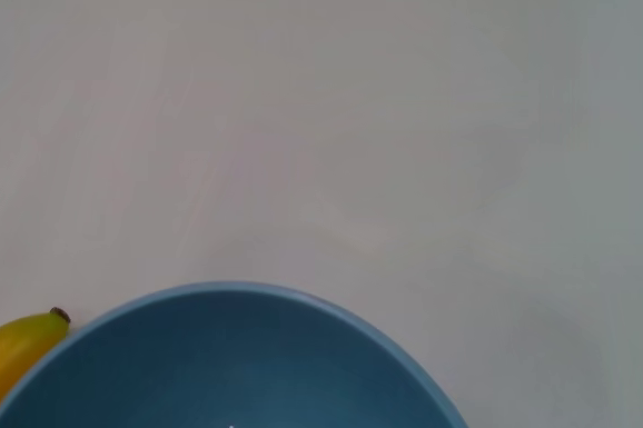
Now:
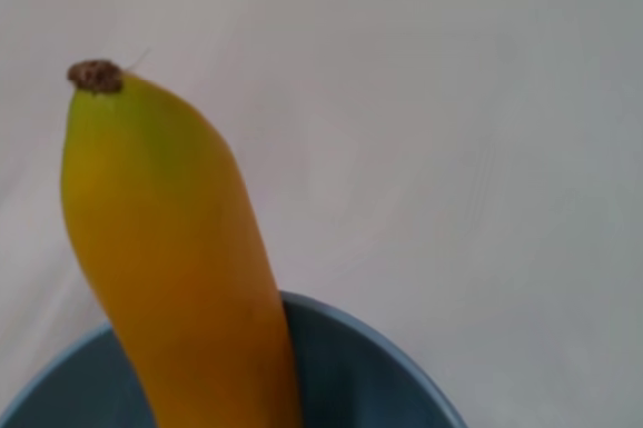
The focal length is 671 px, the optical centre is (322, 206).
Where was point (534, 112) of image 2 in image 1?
[377, 147]
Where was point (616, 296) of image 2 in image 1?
[445, 275]
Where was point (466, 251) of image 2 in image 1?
[331, 262]
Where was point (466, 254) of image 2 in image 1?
[331, 264]
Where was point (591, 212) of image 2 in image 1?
[423, 215]
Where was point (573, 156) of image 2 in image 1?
[408, 174]
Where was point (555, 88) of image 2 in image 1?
[392, 125]
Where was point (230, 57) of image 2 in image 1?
[141, 143]
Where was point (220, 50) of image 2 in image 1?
[133, 140]
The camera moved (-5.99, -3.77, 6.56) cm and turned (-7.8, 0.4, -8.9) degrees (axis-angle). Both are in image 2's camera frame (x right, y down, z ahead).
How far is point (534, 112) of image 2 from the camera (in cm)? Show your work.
In image 1: (377, 147)
Lens distortion: small
Corrected for the turn = (377, 147) rotated by (7.8, -0.4, 8.9) degrees = (389, 63)
Disparity in x = 389 - 534 = -145 px
Pixels from centre = 389 - 322 = 67 px
Depth = (focal length * move right - pixels from centre * move ahead) / disparity = (671 * (-5.99) - 67 * 6.56) / (-145) = (-4019.29 - 439.52) / (-145) = -4458.81 / (-145) = 30.8 cm
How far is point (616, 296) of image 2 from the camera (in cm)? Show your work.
In image 1: (445, 275)
Lens distortion: small
Corrected for the turn = (445, 275) rotated by (7.8, -0.4, 8.9) degrees = (434, 201)
Disparity in x = 434 - 616 = -182 px
Pixels from centre = 434 - 322 = 112 px
Depth = (focal length * move right - pixels from centre * move ahead) / disparity = (671 * (-5.99) - 112 * 6.56) / (-182) = (-4019.29 - 734.72) / (-182) = -4754.01 / (-182) = 26.1 cm
